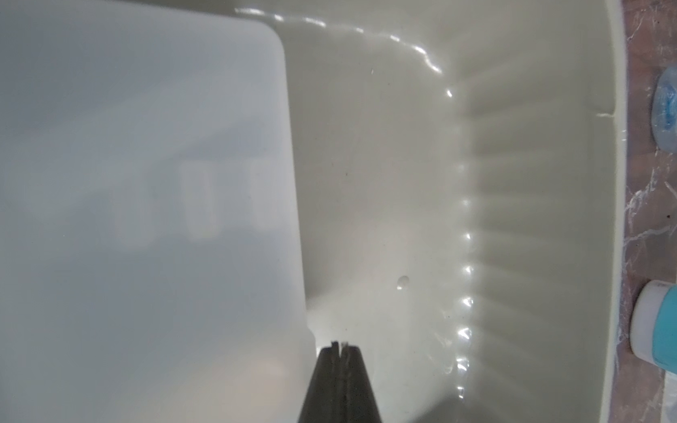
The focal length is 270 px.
Query: distance from camera to the spot at (593, 344)? I need it in inches.
Result: That's 4.5 inches.
Query: i need the depth for the spot at (562, 246)
I need it in inches.
Result: 4.6 inches or so.
Query: Please tell me the depth of the spot at (321, 191) as seen from the camera. I need it in inches.
Result: Its depth is about 4.4 inches.
